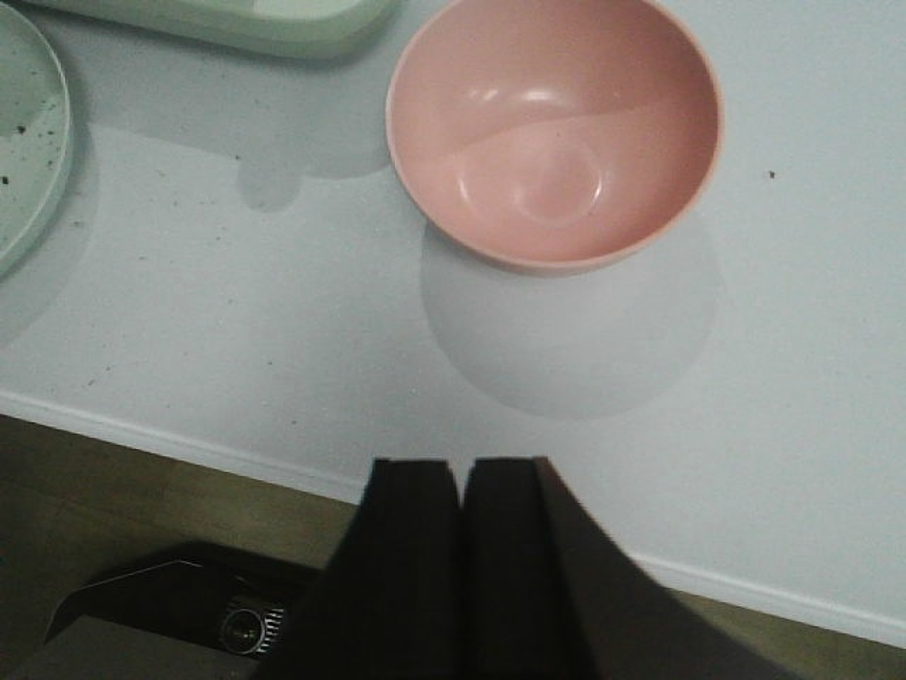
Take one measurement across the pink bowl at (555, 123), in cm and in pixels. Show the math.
True span ≈ 13.2 cm
Edge pixels: (388, 136), (719, 136)
Span in pixels = 719 − 388 = 331 px
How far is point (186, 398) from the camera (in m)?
0.306
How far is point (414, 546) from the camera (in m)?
0.084
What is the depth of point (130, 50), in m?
0.359
